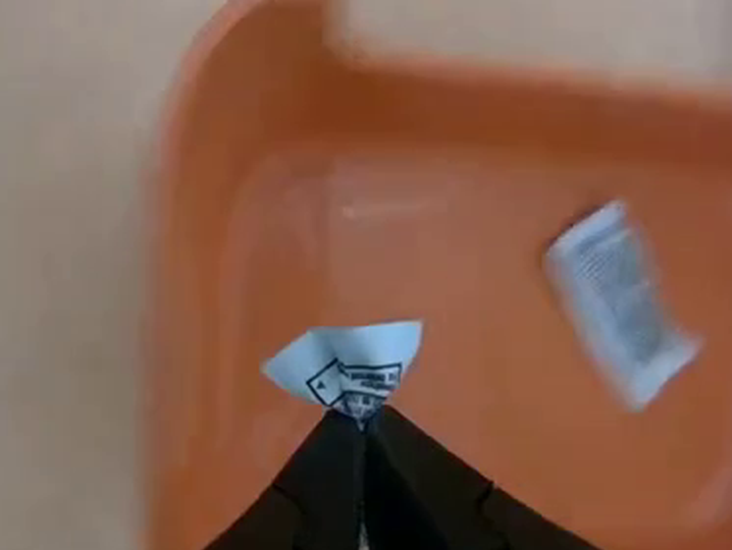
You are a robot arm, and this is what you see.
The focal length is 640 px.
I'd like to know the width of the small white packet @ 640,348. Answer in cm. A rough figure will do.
Roughly 3 cm.

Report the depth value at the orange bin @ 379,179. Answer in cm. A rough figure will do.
Its depth is about 19 cm.

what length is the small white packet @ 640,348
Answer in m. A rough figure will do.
Around 0.06 m, longest side.

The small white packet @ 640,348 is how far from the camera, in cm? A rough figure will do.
Estimated at 20 cm.

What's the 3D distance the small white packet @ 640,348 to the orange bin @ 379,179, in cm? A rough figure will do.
About 10 cm.

